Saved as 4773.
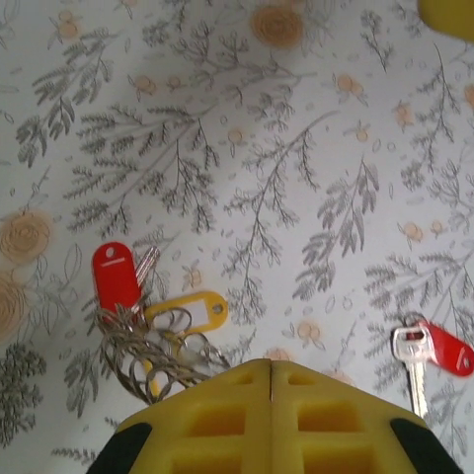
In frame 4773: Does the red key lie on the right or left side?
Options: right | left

left

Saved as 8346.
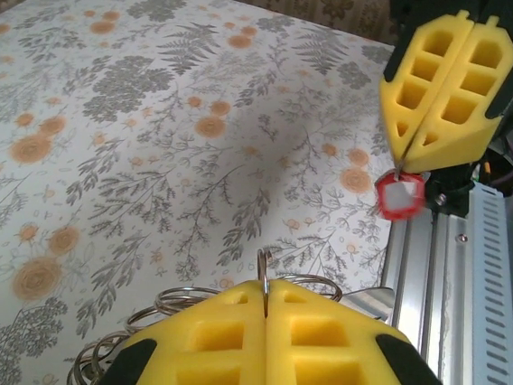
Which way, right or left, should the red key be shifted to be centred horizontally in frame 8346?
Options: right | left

left

